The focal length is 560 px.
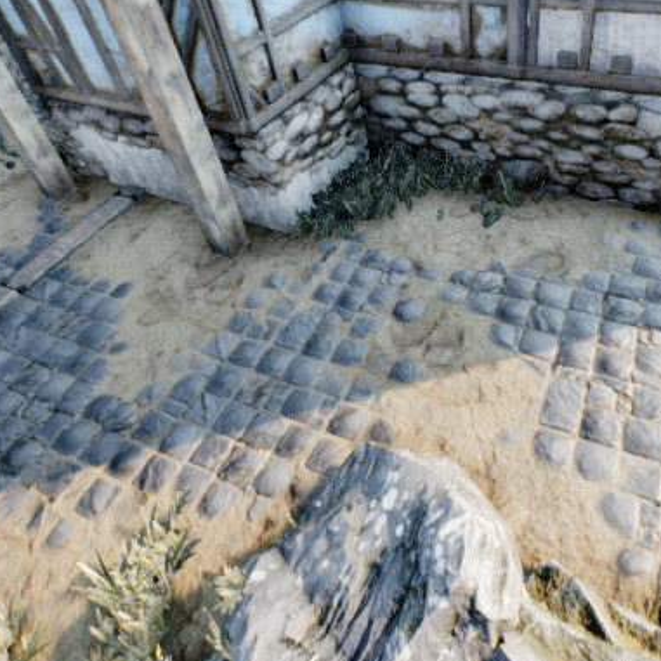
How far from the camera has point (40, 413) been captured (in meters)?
4.41

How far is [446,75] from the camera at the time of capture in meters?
4.67

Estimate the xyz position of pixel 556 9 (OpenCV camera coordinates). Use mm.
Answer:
(1742, -2479, 3793)

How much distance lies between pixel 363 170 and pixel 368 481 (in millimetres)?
3135

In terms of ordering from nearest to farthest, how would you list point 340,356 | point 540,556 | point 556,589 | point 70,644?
1. point 556,589
2. point 540,556
3. point 70,644
4. point 340,356

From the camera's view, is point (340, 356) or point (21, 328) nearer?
point (340, 356)

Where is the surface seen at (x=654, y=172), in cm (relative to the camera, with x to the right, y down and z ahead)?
(266, -129, 413)

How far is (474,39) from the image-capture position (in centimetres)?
438

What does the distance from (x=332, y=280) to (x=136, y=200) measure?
272cm

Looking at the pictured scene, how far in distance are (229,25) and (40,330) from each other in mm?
2964

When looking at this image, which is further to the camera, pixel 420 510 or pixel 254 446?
pixel 254 446

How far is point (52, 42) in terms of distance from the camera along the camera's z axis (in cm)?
519

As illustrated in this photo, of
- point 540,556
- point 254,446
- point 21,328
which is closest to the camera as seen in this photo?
point 540,556

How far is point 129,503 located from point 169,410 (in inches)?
25.5

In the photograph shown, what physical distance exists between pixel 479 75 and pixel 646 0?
146cm

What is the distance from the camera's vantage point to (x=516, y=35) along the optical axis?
13.5 feet

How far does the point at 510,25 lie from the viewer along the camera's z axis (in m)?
4.07

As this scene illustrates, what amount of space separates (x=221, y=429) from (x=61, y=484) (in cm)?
102

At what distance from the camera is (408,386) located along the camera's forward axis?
3.85 metres

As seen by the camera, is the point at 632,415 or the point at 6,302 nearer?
the point at 632,415

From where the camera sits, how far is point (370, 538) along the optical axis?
112 inches

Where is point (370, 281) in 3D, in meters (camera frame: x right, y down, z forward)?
(0.35, -0.43, 4.58)

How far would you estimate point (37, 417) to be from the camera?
4392 mm
